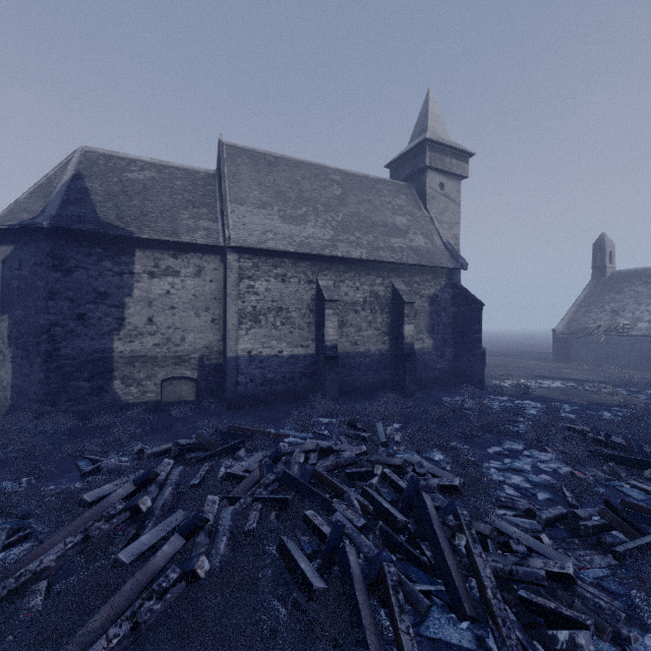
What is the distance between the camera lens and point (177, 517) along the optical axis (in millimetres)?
5441

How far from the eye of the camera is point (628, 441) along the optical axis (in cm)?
822

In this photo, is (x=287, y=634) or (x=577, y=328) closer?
(x=287, y=634)

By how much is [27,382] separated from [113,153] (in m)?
10.9

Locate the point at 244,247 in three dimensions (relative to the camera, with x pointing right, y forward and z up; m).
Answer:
(-3.40, 13.68, 3.27)

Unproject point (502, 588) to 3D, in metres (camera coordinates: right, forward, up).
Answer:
(2.34, 4.29, -3.46)

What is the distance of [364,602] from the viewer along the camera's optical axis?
3.73 metres

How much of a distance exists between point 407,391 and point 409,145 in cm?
1714

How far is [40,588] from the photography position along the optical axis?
4273 millimetres

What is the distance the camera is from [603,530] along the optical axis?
5.26 meters

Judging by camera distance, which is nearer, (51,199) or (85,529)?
(85,529)

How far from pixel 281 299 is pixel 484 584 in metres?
12.2

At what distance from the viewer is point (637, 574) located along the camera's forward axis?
4453 millimetres

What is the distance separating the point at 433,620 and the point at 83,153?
19850mm

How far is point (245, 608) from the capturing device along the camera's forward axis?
12.3 feet

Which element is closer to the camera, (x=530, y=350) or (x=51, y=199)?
(x=51, y=199)

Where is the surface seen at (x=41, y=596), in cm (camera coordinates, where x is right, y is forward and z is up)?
(-334, 382, -318)

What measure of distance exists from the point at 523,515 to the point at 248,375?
10.8 metres

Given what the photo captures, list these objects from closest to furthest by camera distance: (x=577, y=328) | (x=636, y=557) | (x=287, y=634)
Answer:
(x=287, y=634), (x=636, y=557), (x=577, y=328)

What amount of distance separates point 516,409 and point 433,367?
6.06 meters

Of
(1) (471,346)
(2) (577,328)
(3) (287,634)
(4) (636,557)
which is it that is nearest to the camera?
(3) (287,634)

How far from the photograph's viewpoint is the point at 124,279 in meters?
12.7

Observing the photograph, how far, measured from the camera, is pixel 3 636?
3.33 meters
